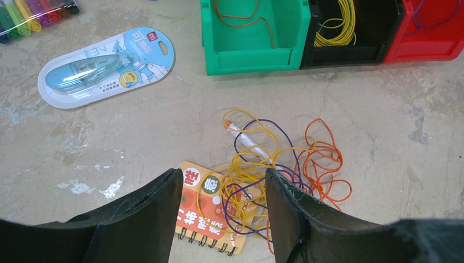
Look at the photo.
From the camera's view, does putting your hand on the right side of the small orange notebook at (x=210, y=214) and pushing move the small orange notebook at (x=210, y=214) toward the packaged correction tape at (x=106, y=66)? Format: JSON
=> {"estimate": "yes"}
If the camera image is displayed rotated a half-turn, which side, right or left, would the small orange notebook at (x=210, y=214) be on relative to the packaged correction tape at (x=106, y=66)? Format: JSON
=> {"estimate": "left"}
